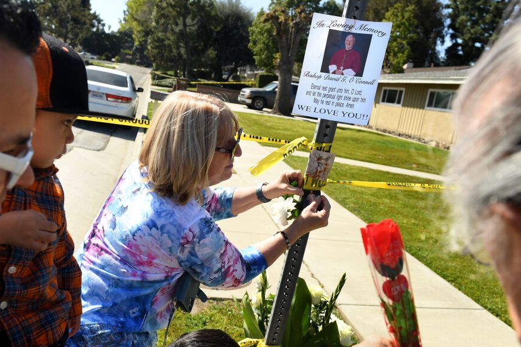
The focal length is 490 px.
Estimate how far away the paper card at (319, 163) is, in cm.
239.5
